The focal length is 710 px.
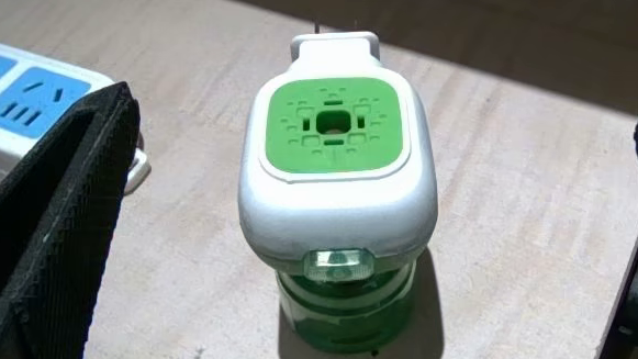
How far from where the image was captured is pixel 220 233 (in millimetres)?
282

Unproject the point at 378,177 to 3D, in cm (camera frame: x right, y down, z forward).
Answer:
(1.5, -0.1, 17.7)

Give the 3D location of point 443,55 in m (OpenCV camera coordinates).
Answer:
(0.059, -0.059, 0.331)

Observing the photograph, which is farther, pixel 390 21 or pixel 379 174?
pixel 390 21

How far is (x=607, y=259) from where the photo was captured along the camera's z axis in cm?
25.2

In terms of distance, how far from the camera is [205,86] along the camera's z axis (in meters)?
0.333

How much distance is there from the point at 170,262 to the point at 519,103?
0.530 ft

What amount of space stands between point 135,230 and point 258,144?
0.116 metres

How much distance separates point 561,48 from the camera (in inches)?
12.84

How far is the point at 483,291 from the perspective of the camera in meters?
0.251

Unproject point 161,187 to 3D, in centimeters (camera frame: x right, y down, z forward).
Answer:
(-6.6, 0.3, 30.0)

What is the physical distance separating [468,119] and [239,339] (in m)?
0.134

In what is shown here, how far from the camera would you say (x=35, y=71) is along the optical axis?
0.992 feet

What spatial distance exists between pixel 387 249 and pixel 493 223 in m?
0.102

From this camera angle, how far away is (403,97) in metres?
0.195

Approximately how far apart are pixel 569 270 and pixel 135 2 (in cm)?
26.4

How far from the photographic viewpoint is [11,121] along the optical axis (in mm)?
283

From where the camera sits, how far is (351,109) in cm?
19.2

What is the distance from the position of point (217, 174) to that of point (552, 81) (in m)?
0.154
